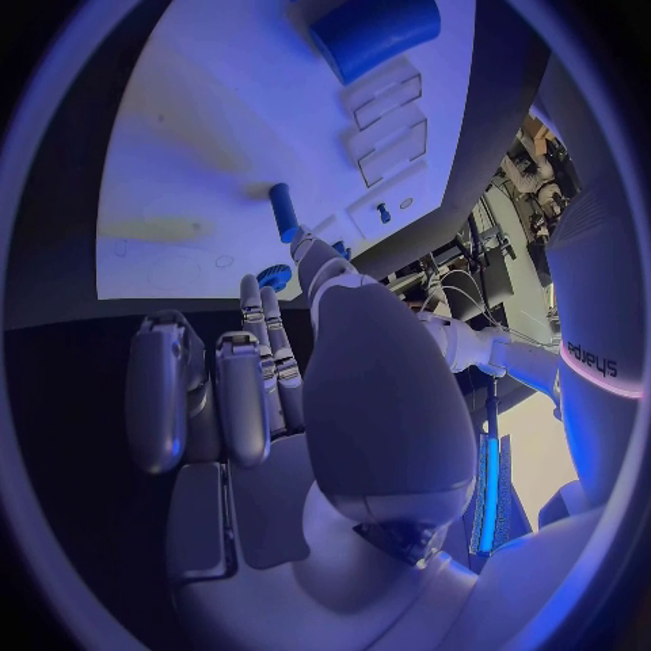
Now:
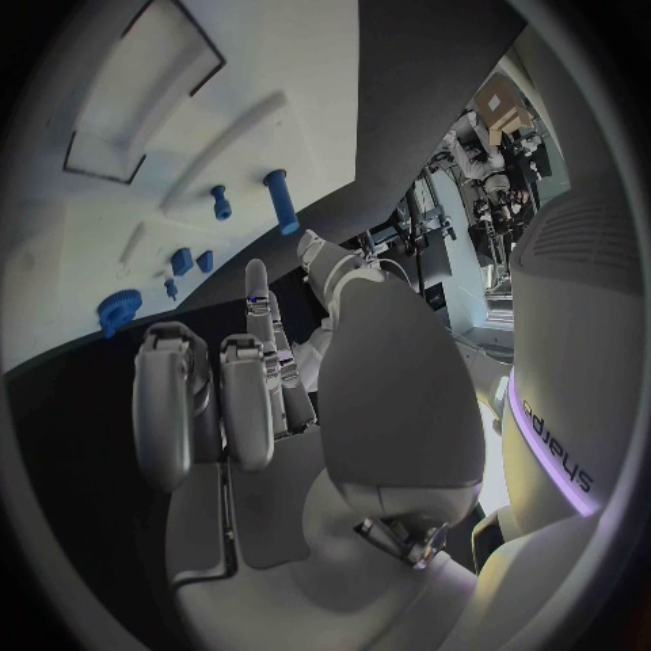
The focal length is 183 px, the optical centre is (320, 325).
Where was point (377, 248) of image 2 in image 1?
[440, 270]
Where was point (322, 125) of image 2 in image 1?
[434, 175]
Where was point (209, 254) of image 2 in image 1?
[350, 250]
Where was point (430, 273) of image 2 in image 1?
[493, 292]
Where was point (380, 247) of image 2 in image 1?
[442, 269]
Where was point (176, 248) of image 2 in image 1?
[338, 239]
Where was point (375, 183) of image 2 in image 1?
[450, 208]
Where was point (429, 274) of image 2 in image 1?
[492, 294]
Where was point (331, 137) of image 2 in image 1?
[436, 181]
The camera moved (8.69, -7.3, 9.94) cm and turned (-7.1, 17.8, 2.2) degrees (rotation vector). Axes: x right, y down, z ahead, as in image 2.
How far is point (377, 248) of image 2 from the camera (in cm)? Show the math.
Same point in image 1: (440, 270)
Lens distortion: too large to triangulate
Estimated depth ≈ 134.7 cm
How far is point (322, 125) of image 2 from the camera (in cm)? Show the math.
Same point in image 1: (434, 175)
Lens distortion: too large to triangulate
Estimated depth ≈ 10.9 cm
